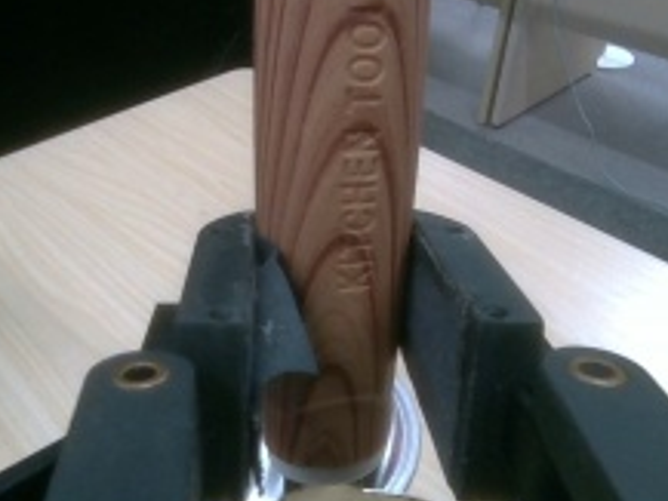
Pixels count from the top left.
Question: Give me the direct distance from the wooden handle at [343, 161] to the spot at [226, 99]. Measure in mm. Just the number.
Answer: 594

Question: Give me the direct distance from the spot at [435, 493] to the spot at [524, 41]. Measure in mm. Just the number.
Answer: 1769

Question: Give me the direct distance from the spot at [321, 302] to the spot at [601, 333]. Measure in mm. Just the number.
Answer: 388

